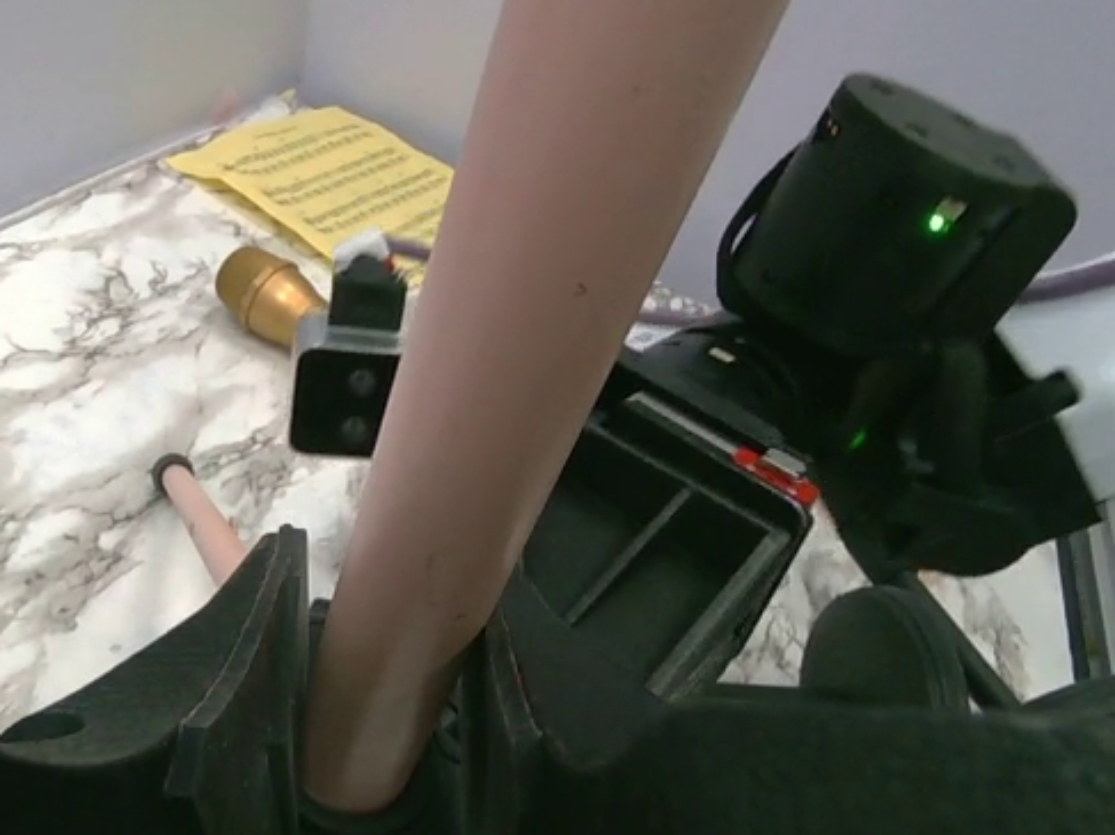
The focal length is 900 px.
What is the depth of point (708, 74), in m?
0.06
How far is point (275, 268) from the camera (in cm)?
53.3
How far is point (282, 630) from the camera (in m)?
0.11
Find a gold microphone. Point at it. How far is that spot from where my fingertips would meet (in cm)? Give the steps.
Where the fingertips would meet: pixel (390, 559), depth: about 14.9 cm
Gold microphone: pixel (264, 287), depth: about 52.8 cm
Forward = object depth - fingertip depth = 52.8 - 14.9 = 37.9 cm
Right of the fingertips: about -9.1 cm
Down from the fingertips: about -11.2 cm
Distance = sqrt(forward^2 + right^2 + down^2) = sqrt(37.9^2 + (-9.1)^2 + (-11.2)^2) = 40.6 cm
